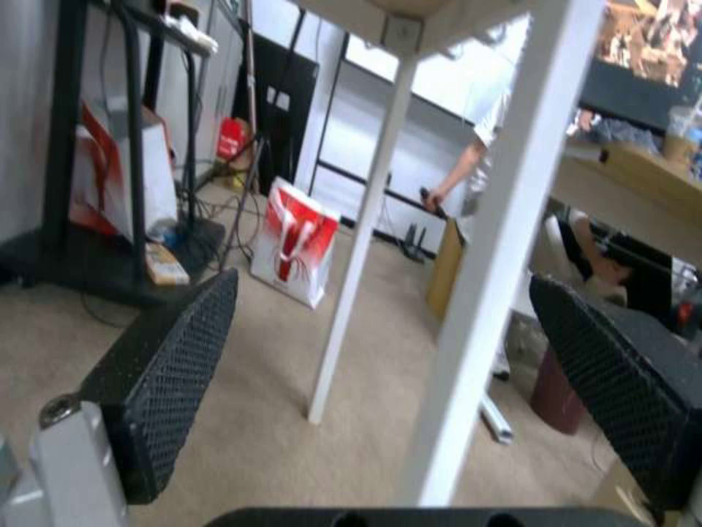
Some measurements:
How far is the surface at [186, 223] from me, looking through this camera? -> 1.40 m
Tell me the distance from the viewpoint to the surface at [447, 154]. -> 3.02 m
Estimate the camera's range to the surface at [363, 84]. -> 2.80 m
